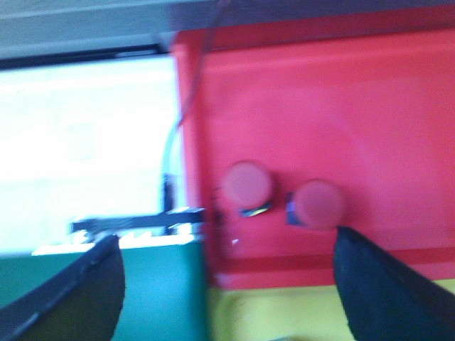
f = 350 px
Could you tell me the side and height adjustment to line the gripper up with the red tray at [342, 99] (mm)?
right 111mm, up 7mm
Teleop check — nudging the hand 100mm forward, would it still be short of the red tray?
yes
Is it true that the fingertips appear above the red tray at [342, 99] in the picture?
no
